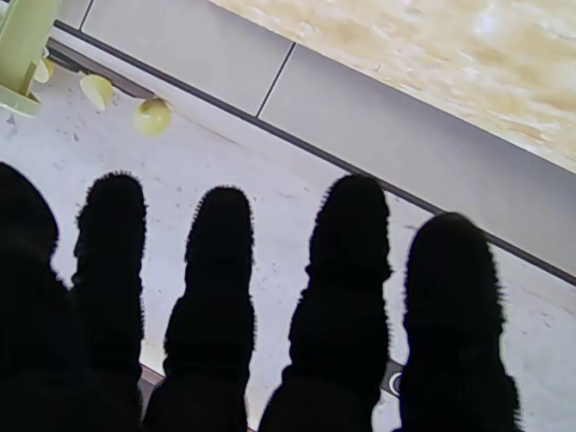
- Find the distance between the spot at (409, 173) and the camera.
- 55.0 cm
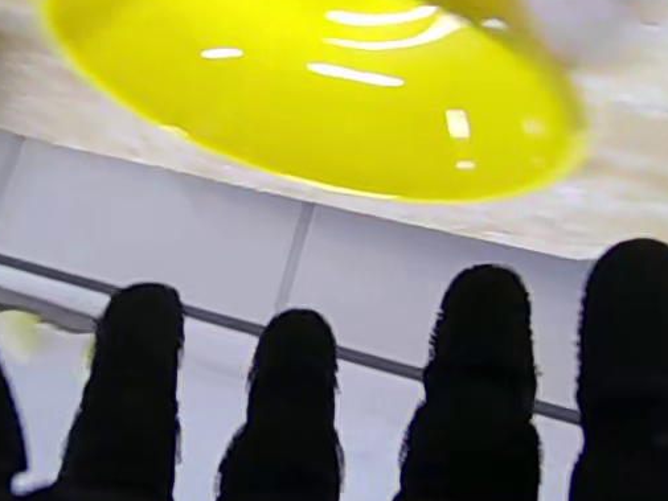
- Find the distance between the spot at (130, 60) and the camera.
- 21.4 cm
